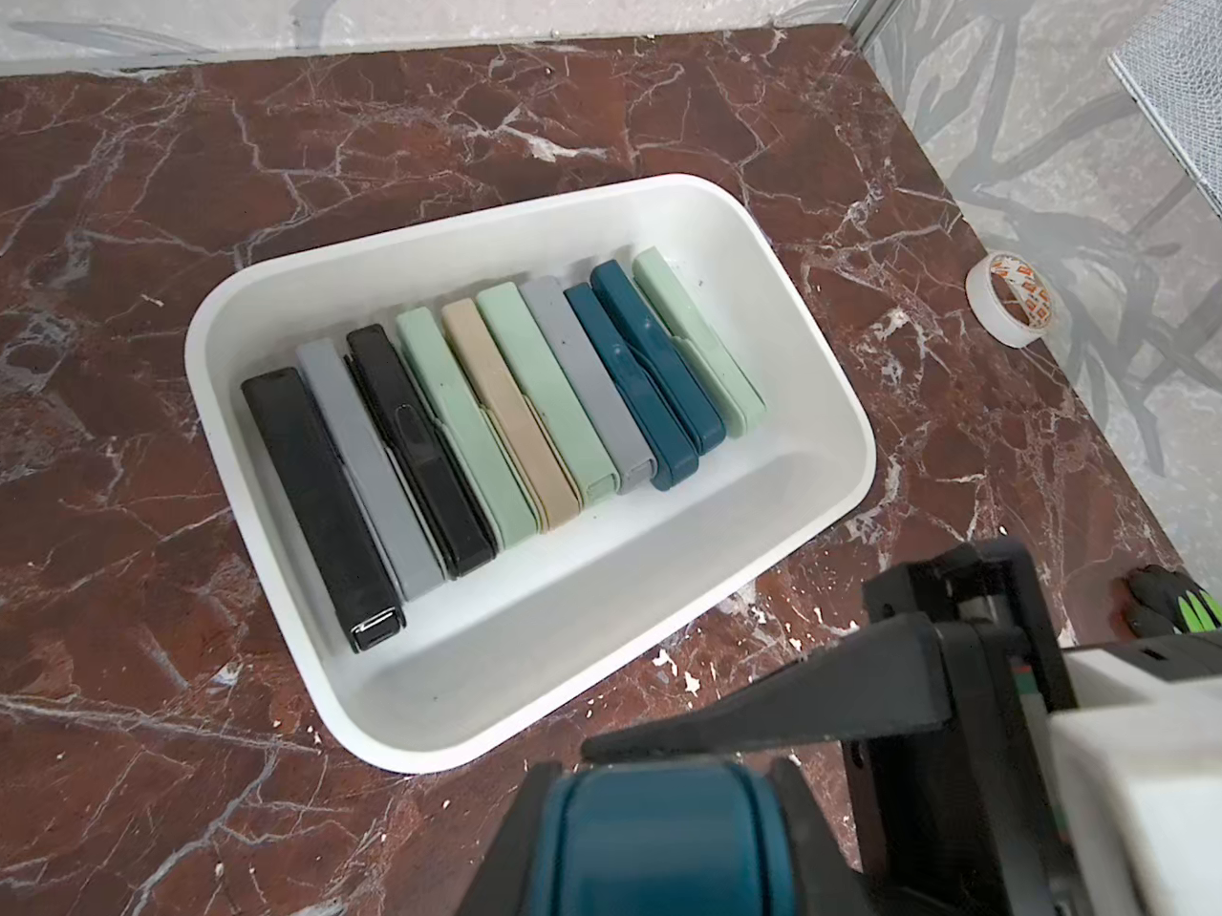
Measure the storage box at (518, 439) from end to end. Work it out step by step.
Physical size: about 35.6 cm
Opposite edges: (253, 562), (805, 308)
Apparent size = sqrt((805 - 253)^2 + (562 - 308)^2) = 608 px
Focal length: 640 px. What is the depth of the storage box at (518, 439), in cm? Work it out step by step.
Distance from the camera = focal length * physical size / apparent size = 640 * 35.6 / 608 = 37.5 cm
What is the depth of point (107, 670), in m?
0.300
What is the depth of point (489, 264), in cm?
40.3
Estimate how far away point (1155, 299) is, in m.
0.632
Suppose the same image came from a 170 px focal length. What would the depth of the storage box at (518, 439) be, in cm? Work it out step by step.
Distance from the camera = focal length * physical size / apparent size = 170 * 35.6 / 608 = 10.0 cm
